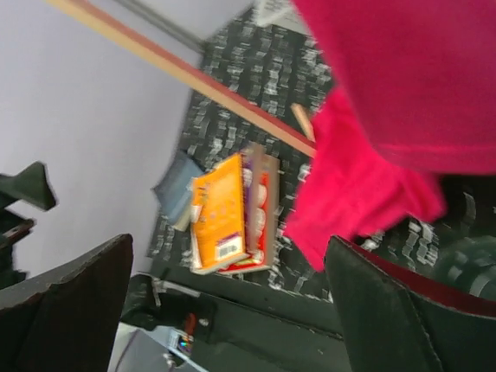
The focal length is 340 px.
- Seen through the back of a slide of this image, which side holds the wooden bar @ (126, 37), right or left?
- right
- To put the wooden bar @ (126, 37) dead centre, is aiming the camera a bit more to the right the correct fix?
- no
